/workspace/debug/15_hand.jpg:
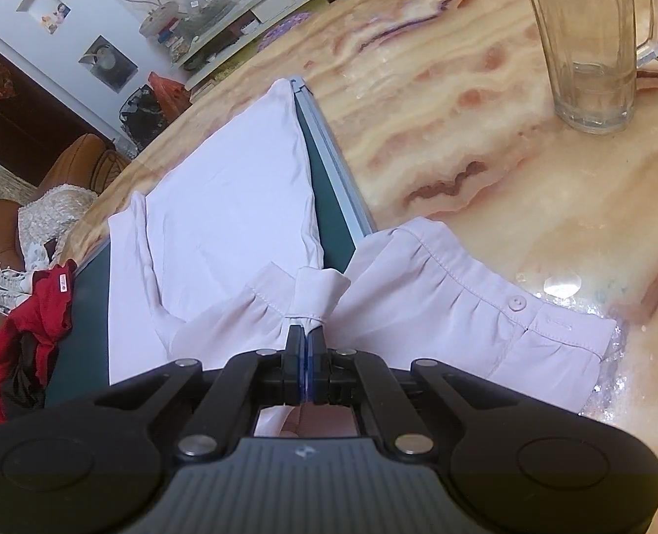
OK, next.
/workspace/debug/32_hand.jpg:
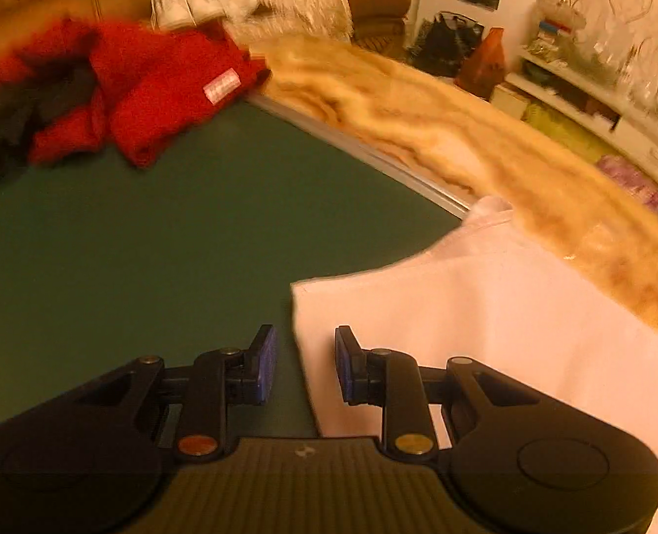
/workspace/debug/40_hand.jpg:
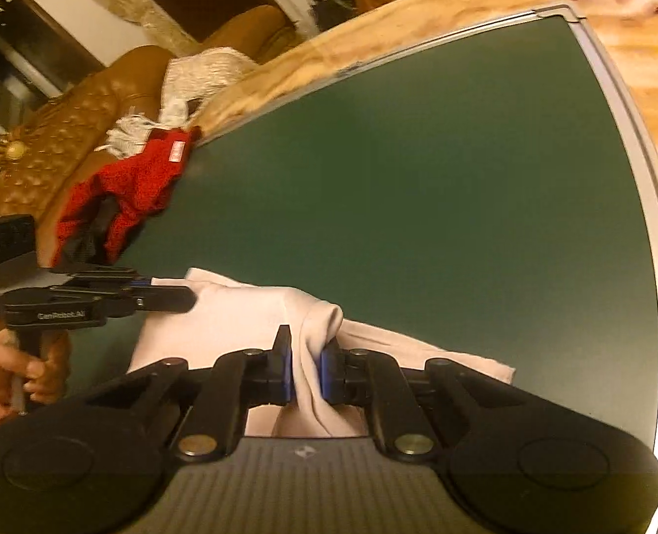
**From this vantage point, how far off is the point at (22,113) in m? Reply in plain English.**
I'd say 1.532 meters.

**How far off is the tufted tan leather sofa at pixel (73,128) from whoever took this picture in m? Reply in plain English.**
About 1.298 meters from the camera.

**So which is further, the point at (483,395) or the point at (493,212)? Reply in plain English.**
The point at (493,212) is further away.

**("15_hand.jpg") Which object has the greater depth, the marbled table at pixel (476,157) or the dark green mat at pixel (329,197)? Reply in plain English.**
The farther one is the dark green mat.

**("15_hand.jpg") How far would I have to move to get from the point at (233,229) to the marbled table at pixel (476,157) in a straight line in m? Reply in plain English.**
Roughly 0.247 meters.

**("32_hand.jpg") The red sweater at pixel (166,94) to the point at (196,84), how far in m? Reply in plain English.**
About 0.034 meters apart.

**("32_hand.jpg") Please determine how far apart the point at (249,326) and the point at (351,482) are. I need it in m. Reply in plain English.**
Best guess: 0.152 meters.

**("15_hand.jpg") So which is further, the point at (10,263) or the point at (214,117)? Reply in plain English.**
That's the point at (10,263).

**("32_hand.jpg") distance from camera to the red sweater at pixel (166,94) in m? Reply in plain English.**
Its depth is about 0.299 meters.

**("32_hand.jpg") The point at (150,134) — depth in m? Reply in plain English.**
Its depth is about 0.273 meters.

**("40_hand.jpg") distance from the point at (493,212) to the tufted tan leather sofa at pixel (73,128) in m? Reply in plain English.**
About 1.778 meters, straight-line.

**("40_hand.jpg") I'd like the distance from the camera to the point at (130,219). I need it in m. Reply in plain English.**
The camera is 0.528 meters from the point at (130,219).

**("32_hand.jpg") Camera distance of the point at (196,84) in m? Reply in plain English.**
Roughly 0.318 meters.

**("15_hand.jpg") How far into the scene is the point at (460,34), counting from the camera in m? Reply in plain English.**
Around 0.350 meters.

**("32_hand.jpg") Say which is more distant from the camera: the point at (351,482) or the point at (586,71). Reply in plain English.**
The point at (586,71) is deeper.

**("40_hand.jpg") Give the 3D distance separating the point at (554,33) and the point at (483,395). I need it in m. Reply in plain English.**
approx 0.313 meters

